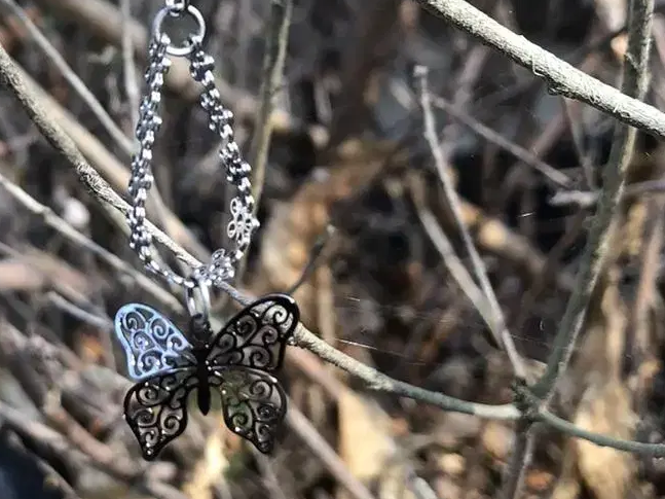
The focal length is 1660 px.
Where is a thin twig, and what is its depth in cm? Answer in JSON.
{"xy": [467, 241], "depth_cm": 20.1}
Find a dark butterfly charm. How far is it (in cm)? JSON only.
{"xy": [207, 371], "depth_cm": 17.2}
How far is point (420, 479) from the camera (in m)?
0.247
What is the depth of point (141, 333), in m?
0.174
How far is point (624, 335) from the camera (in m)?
0.244
